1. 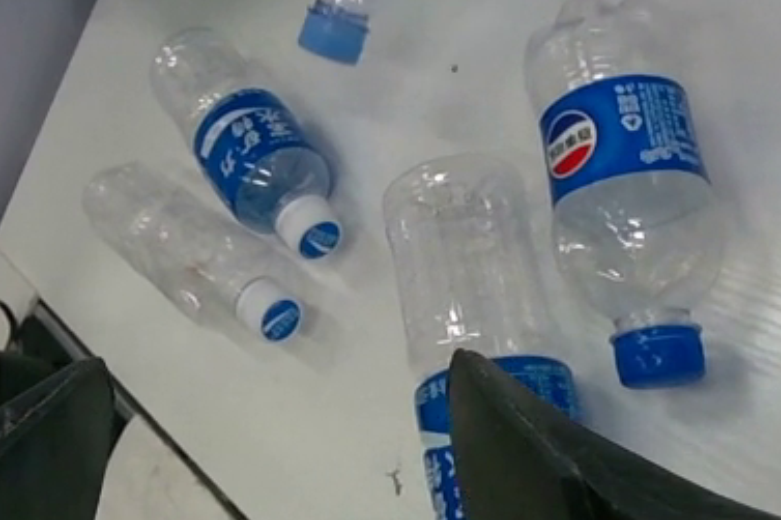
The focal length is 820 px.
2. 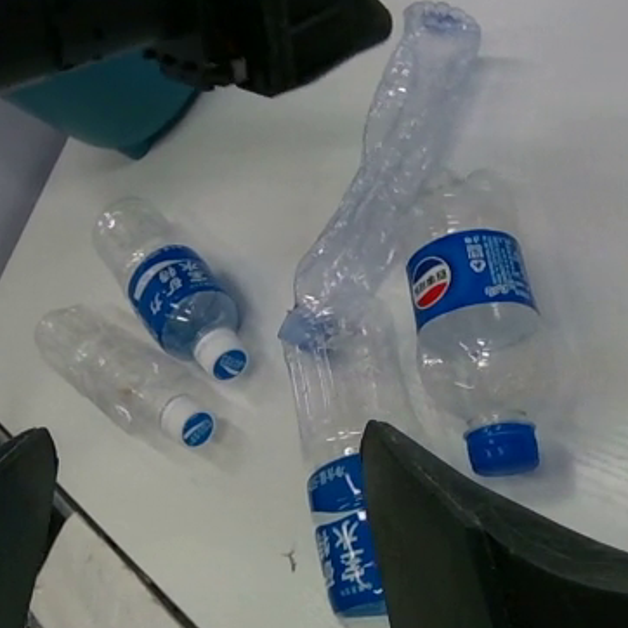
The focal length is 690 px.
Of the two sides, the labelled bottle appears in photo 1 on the left.
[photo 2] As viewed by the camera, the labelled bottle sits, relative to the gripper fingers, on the right.
